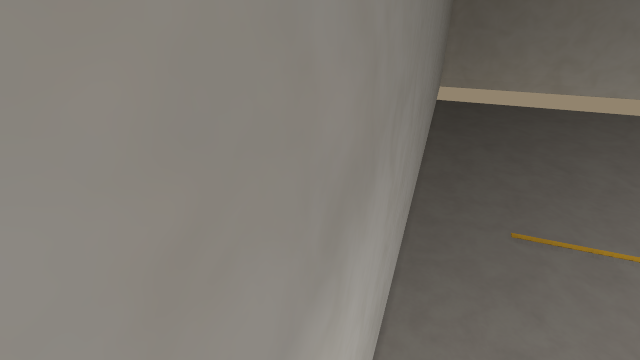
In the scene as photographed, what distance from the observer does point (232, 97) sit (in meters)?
0.307

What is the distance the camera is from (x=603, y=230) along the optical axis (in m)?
3.214

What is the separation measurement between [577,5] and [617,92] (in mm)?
1769

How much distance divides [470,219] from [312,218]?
330.0cm

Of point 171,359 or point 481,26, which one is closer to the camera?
point 171,359

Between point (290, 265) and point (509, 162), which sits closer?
point (290, 265)

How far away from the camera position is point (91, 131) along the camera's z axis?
0.188 m

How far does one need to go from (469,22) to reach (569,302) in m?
5.355

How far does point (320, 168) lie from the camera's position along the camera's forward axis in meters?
0.576

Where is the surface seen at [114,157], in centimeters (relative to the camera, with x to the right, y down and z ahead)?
(-12.9, -1.4, 20.5)

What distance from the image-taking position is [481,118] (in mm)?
5502

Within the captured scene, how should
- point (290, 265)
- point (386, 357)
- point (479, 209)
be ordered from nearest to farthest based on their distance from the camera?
1. point (290, 265)
2. point (386, 357)
3. point (479, 209)

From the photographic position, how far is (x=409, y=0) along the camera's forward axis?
119.8cm

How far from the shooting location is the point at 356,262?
106.5 centimetres

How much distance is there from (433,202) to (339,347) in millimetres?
2959

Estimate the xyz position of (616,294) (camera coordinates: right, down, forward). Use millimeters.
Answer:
(2394, 925, 2622)

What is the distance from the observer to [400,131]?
63.31 inches

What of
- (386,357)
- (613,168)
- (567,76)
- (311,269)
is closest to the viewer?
(311,269)

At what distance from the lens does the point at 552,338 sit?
2353 millimetres

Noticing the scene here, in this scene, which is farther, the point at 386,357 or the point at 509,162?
the point at 509,162

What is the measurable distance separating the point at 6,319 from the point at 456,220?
366.4cm

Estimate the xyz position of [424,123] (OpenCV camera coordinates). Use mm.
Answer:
(1152, -623, 3579)
